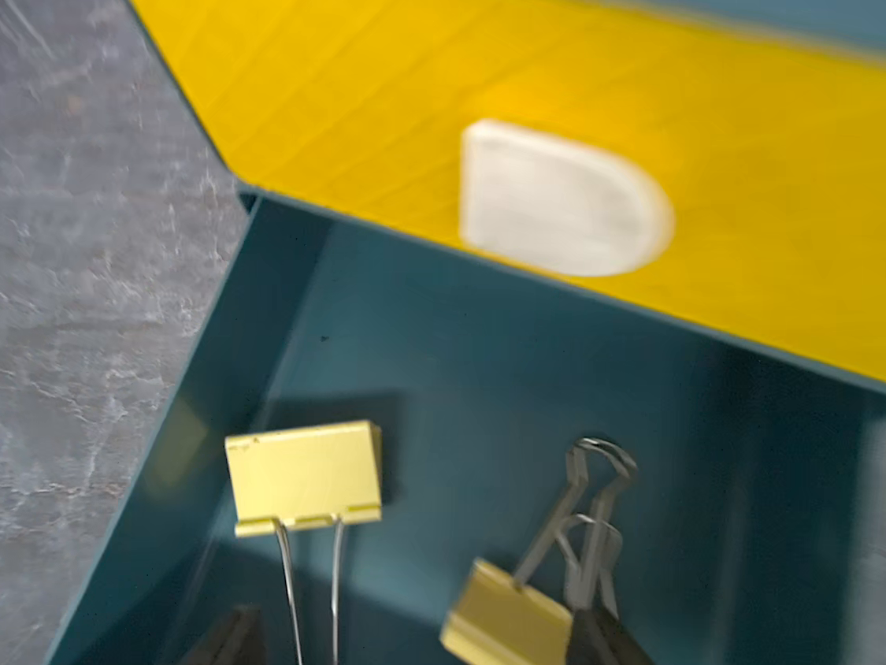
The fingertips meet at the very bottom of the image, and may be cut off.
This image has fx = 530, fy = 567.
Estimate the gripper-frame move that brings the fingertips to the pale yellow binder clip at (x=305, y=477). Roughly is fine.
0.04 m to the left, 0.03 m down, 0.08 m forward
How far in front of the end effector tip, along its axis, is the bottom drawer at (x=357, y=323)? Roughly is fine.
0.13 m
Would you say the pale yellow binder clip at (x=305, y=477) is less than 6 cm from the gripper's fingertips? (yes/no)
No
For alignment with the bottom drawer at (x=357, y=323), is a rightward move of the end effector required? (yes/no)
No
